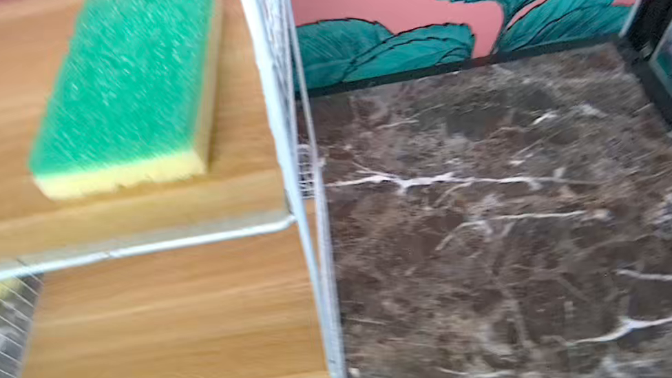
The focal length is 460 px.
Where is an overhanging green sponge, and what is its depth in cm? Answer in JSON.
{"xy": [126, 126], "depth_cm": 18.6}
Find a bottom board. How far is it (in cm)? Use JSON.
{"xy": [181, 335], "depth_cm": 42.3}
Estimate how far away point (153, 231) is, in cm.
18.4
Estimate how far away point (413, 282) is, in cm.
43.8
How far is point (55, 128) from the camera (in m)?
0.192
